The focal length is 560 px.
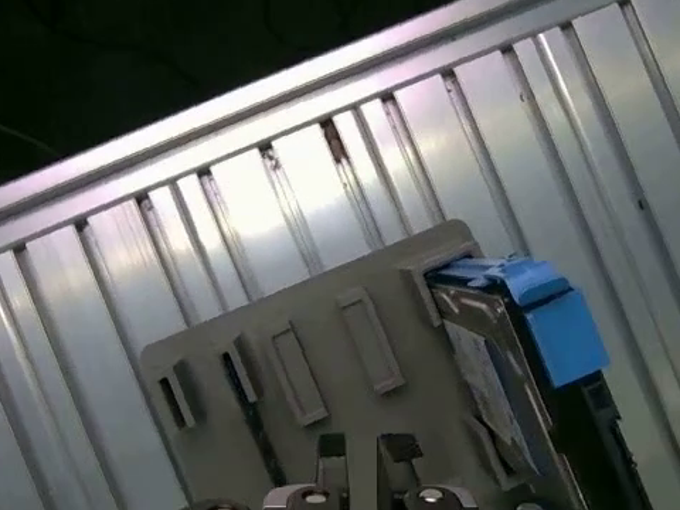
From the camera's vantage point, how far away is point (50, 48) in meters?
1.128

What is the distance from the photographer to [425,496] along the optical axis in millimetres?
116

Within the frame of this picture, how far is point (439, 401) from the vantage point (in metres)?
0.327

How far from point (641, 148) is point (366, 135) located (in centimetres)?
16.8

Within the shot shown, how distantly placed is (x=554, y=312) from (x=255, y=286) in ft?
0.644

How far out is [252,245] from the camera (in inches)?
13.19

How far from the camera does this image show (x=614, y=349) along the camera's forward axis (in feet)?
1.119

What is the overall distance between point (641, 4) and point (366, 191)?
0.672 feet

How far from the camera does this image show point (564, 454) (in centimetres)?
18.4

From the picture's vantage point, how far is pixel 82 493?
32.9 centimetres

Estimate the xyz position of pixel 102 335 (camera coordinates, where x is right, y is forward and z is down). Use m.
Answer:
(-0.141, 0.331, 0.048)

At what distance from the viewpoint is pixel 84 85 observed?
113.0 cm

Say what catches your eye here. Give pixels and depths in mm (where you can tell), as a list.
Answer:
- plate (424, 381): 327 mm
- disk (490, 387)

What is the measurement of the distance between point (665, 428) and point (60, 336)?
1.208ft

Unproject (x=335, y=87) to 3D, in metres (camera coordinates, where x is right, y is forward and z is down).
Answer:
(-0.003, 0.344, -0.103)

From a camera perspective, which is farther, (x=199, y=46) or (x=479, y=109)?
(x=199, y=46)

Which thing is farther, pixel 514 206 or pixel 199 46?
pixel 199 46
